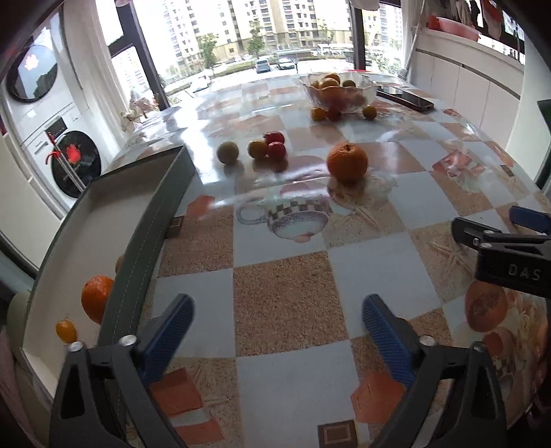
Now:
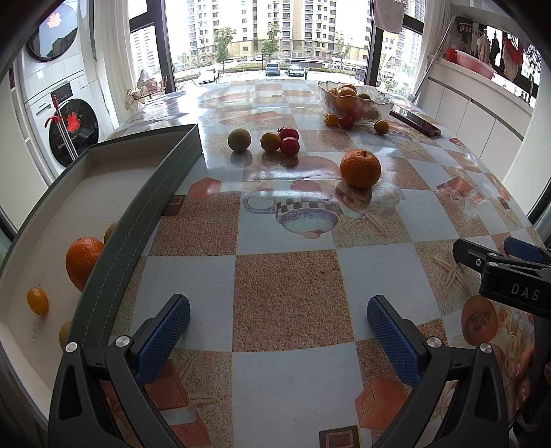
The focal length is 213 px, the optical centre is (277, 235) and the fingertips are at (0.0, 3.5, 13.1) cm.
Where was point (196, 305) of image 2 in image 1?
[202, 317]
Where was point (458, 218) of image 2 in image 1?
[457, 196]
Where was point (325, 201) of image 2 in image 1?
[315, 202]
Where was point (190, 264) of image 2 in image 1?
[193, 281]
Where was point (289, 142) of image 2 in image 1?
[275, 146]
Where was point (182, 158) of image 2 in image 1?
[176, 180]
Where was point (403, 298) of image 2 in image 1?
[399, 291]
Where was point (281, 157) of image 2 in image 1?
[270, 162]
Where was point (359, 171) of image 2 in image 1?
[345, 165]
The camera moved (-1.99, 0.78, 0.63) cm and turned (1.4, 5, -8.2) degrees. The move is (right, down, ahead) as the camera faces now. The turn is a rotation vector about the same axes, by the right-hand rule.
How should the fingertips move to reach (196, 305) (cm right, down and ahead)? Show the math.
Same point in image 1: (202, 317)
Lens distortion: too large to triangulate
Estimated depth ≈ 11.2 cm
Right of the camera ≈ -4.6 cm
Down from the camera ≈ 4.0 cm
Offset = (right, down, depth) - fingertips = (-4.6, 4.0, 11.2) - (0.0, 3.5, 13.1) = (-4.6, 0.5, -1.9) cm
Between the fingers? maybe
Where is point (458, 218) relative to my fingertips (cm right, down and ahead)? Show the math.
Same point in image 1: (457, 196)
Lens distortion: too large to triangulate
Estimated depth ≈ 15.8 cm
Right of the camera ≈ 18.4 cm
Down from the camera ≈ -1.7 cm
Offset = (right, down, depth) - fingertips = (18.4, -1.7, 15.8) - (0.0, 3.5, 13.1) = (18.4, -5.2, 2.7) cm
Between the fingers? no
